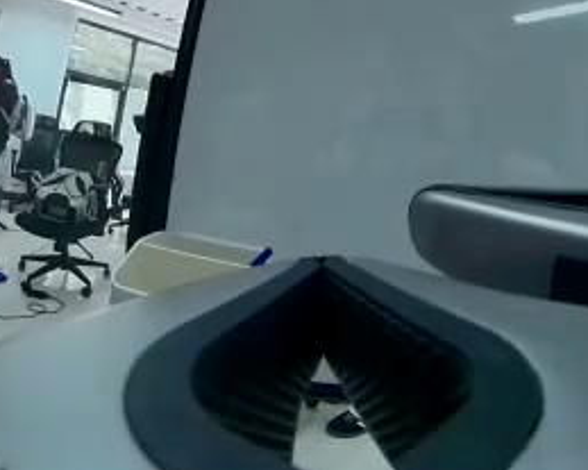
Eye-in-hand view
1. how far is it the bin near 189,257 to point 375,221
182mm
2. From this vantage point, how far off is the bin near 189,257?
322mm
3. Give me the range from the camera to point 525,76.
308mm
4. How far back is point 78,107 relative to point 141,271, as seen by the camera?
3170mm
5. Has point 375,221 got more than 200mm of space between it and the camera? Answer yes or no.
Yes
